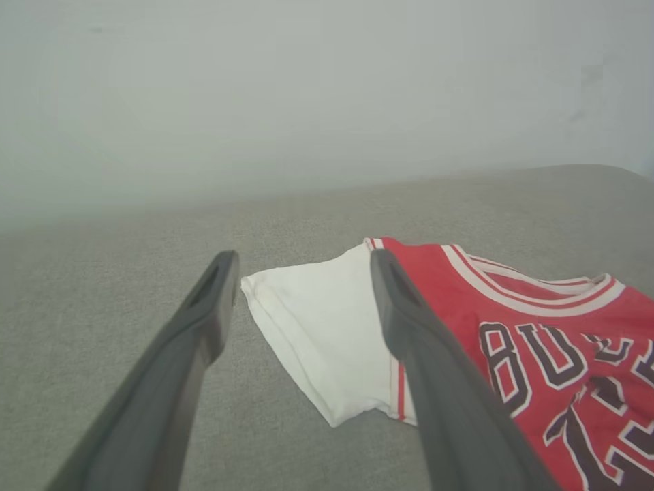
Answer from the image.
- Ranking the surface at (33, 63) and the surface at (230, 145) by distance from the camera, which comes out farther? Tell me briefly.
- That would be the surface at (230, 145).
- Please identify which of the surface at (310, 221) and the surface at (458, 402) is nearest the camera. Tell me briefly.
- The surface at (458, 402), I think.
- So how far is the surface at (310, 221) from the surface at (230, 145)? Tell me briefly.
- roughly 22.1 cm
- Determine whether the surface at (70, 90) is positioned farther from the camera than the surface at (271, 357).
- Yes
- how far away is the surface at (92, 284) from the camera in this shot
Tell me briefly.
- It's roughly 28.6 cm from the lens.
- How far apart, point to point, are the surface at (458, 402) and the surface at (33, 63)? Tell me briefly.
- They're about 53.2 cm apart.
